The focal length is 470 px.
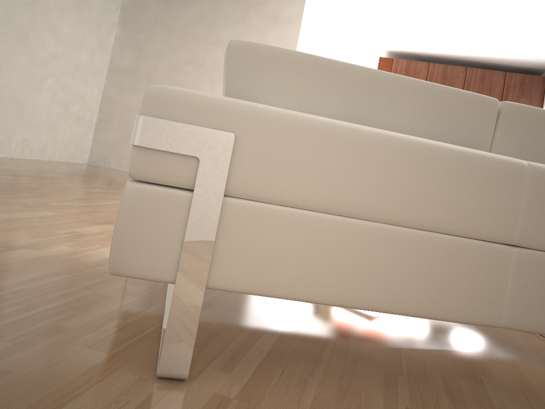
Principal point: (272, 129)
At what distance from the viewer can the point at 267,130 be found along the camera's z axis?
973 millimetres

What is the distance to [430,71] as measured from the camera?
26.5 feet

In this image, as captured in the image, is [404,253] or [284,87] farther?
[284,87]

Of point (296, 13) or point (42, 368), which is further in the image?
point (296, 13)

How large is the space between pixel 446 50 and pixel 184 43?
4346 millimetres

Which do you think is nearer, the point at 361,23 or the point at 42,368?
the point at 42,368

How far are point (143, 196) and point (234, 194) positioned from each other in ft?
0.59

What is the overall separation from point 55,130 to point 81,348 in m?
4.98

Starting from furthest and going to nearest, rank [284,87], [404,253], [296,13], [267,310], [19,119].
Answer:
[296,13], [19,119], [267,310], [284,87], [404,253]

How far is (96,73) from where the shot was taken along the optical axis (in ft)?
19.7

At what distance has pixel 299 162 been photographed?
38.7 inches

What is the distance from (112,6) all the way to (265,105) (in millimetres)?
5728

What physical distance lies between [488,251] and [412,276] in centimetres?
19

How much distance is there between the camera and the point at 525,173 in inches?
42.7

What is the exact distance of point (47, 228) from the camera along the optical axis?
2.01 m

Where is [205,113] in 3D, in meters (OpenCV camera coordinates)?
(-0.14, -0.03, 0.95)

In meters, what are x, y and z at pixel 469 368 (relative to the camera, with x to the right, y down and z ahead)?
(0.55, 0.67, 1.30)

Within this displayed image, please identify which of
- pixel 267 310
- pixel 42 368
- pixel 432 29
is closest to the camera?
pixel 42 368

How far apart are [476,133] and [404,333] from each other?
2.34ft

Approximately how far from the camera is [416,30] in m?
6.95

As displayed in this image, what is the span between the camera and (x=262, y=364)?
42.3 inches

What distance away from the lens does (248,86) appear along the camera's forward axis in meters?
1.12

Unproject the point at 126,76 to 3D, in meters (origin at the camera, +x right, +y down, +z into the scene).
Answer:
(-1.91, -0.70, 6.12)
